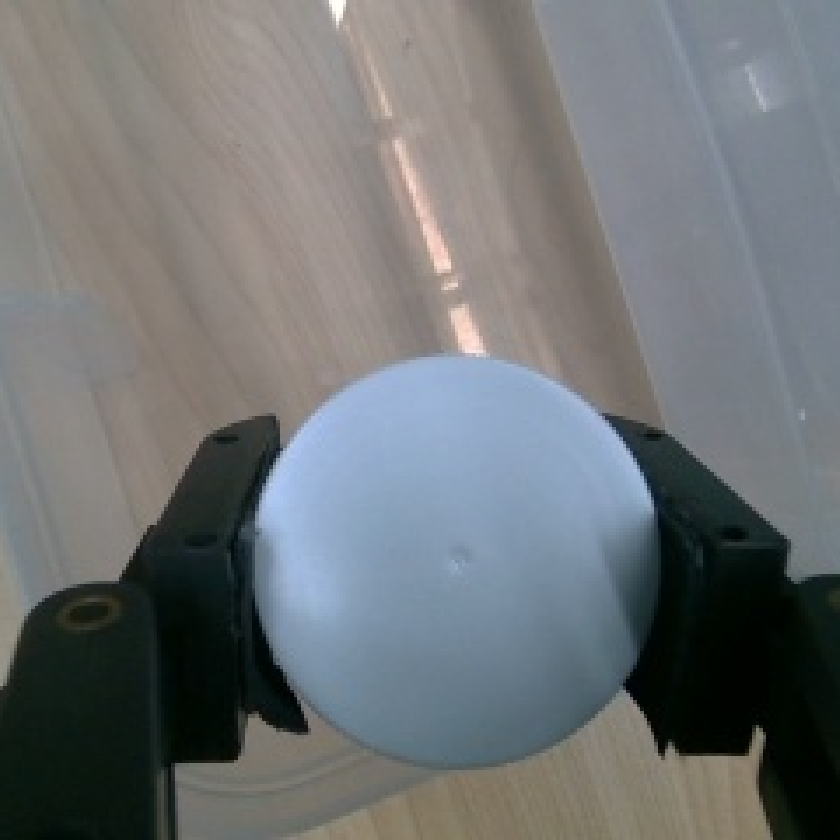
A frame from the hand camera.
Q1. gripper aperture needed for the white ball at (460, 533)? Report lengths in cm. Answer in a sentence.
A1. The true width of the white ball at (460, 533) is 4.2 centimeters.

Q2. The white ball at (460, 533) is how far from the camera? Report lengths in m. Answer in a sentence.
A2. The distance from the camera to the white ball at (460, 533) is 0.079 meters.

